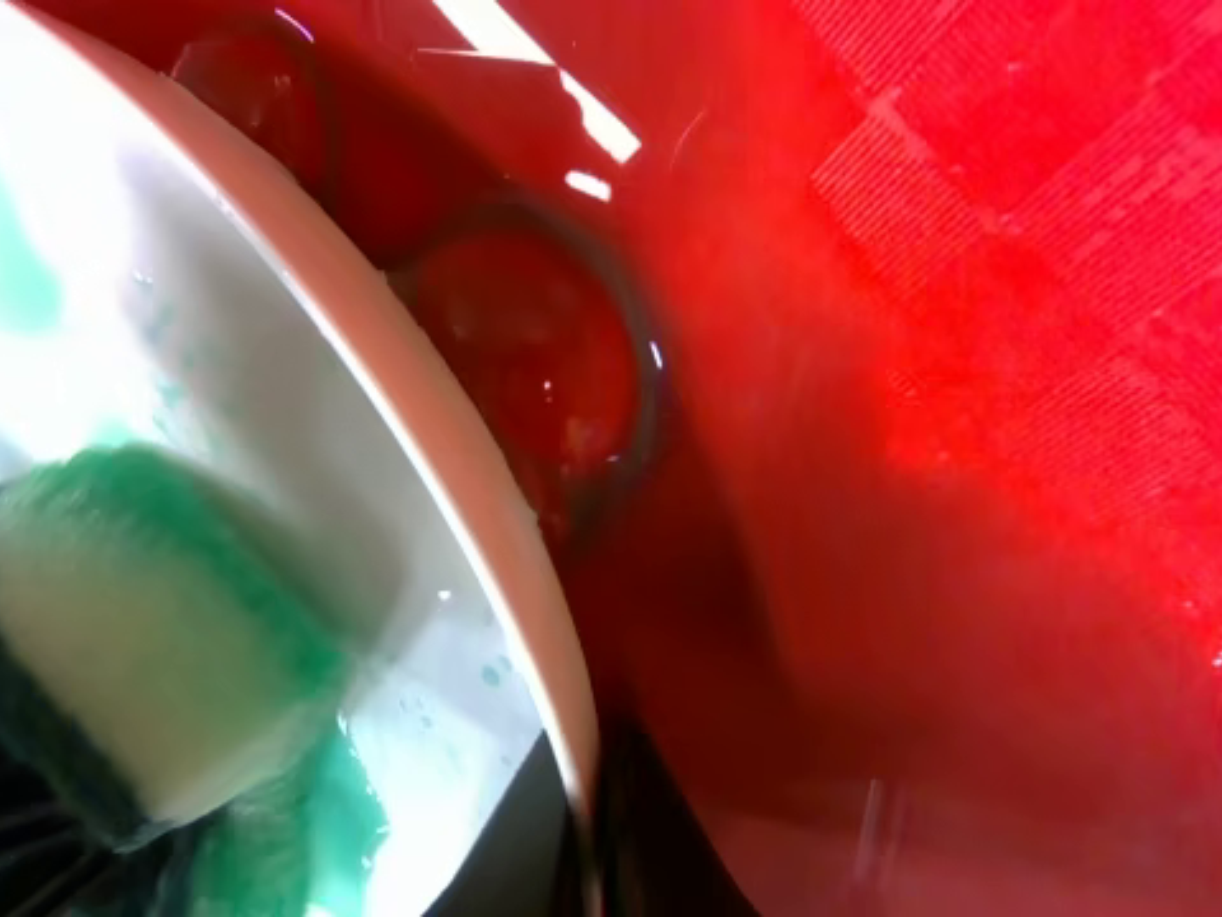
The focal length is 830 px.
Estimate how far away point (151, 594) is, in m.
0.099
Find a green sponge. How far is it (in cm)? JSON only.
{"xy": [146, 661], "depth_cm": 9.6}
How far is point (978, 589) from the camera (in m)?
0.074
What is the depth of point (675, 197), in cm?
7.3
